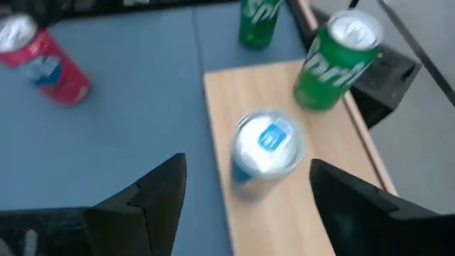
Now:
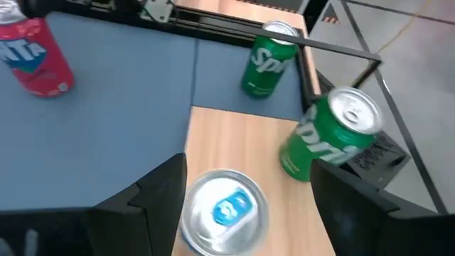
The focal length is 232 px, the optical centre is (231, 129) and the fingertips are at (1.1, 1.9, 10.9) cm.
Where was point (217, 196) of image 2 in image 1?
[258, 130]
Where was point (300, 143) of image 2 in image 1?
[310, 78]
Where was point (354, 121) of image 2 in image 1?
[357, 41]
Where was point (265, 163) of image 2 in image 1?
[284, 105]
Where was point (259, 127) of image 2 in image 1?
[269, 76]
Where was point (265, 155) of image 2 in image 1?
[282, 98]
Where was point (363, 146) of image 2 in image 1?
[370, 61]
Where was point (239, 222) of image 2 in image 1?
[281, 143]
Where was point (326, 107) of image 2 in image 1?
[328, 36]
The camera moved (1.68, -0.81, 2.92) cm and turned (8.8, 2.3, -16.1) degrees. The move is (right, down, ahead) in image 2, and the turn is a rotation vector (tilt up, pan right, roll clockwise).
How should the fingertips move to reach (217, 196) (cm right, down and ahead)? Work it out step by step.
Match in image 1: (258, 130)
Lens distortion: small
Without the rotation = (258, 130) rotated by (-8.8, -2.3, 16.1) degrees = (243, 172)
Parallax in x = 243 − 217 = 26 px
Pixels from centre = 243 − 231 = 12 px
Depth = (focal length × move right − pixels from centre × move ahead) / parallax = (232 × 1.68 − 12 × 2.92) / 26 = (389.76 − 35.04) / 26 = 354.72 / 26 = 13.6 cm
Right of the camera = (x − centre x) × depth / focal length = (217 − 231) × 13.6 / 232 = -0.8 cm
Down from the camera = (y − centre y) × depth / focal length = (196 − 129) × 13.6 / 232 = 3.9 cm
From the fingertips = (right, down, depth) − fingertips = (-0.8, 3.9, 13.6) − (1.1, 1.9, 10.9) = (-1.9, 2.0, 2.7) cm
Between the fingers? no
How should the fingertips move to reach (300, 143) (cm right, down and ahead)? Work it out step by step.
Match in image 1: (310, 78)
Lens distortion: small
Without the rotation = (310, 78) rotated by (-8.8, -2.3, 16.1) degrees = (305, 136)
Parallax in y = 136 − 143 = -7 px, too small to triangulate
Depth by eye ≈ 25.1 cm
Right of the camera = (x − centre x) × depth / focal length = (300 − 231) × 25.1 / 232 = 7.5 cm
Down from the camera = (y − centre y) × depth / focal length = (143 − 129) × 25.1 / 232 = 1.5 cm
From the fingertips = (right, down, depth) − fingertips = (7.5, 1.5, 25.1) − (1.1, 1.9, 10.9) = (6.4, -0.4, 14.2) cm
Between the fingers? no
